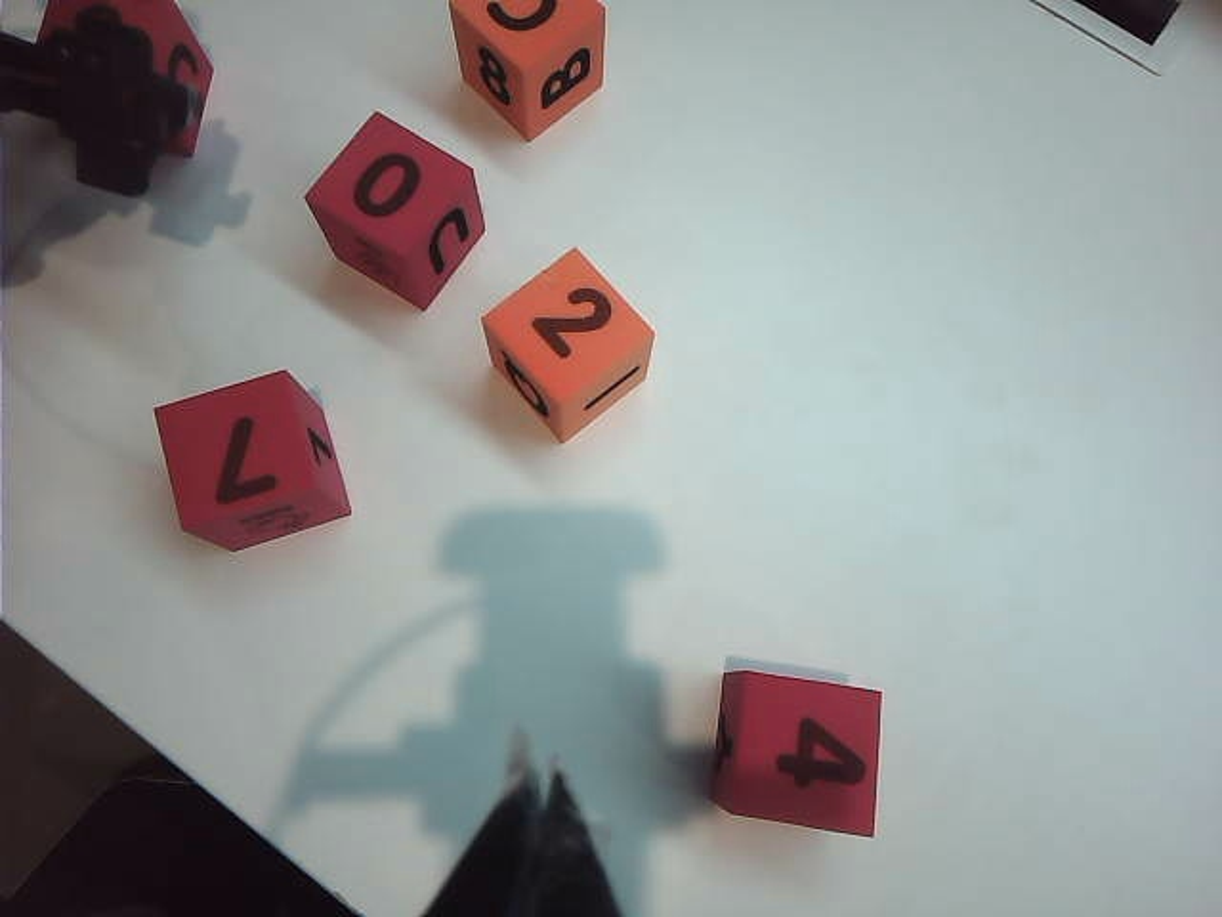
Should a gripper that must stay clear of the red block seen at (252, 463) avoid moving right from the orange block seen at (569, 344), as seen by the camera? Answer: No
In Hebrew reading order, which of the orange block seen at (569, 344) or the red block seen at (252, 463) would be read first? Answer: The orange block
